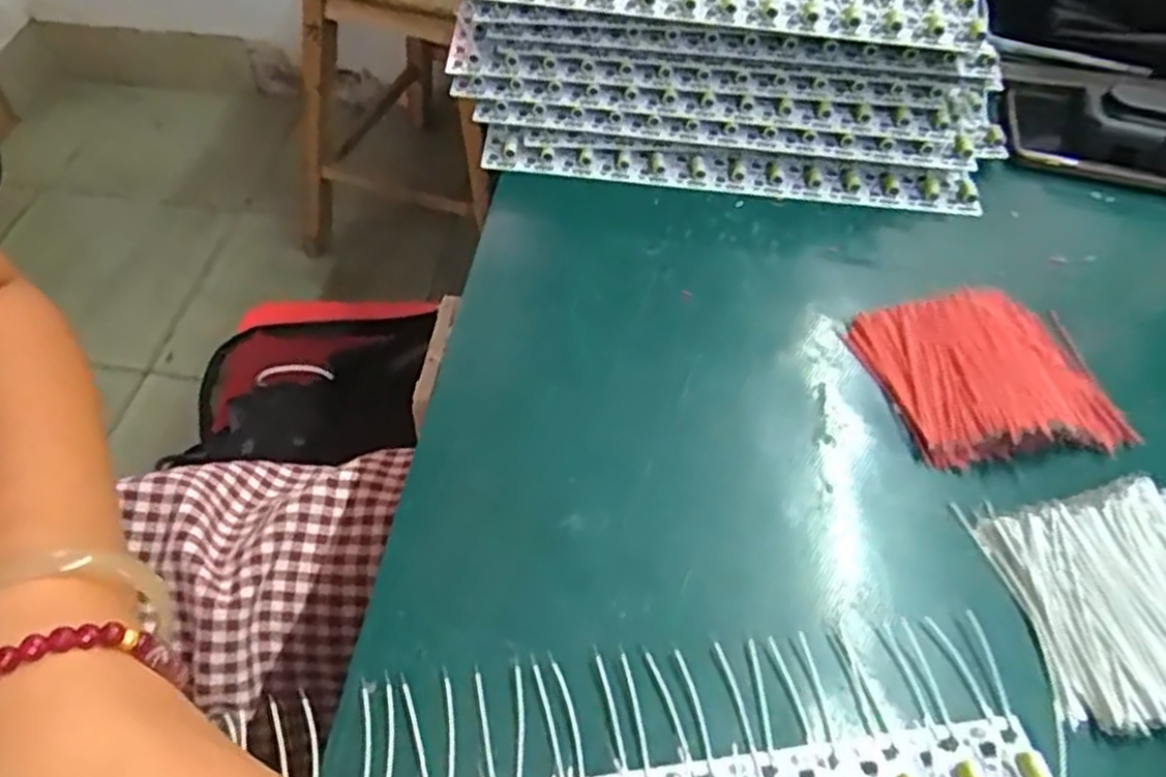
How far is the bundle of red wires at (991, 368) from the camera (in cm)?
39.1
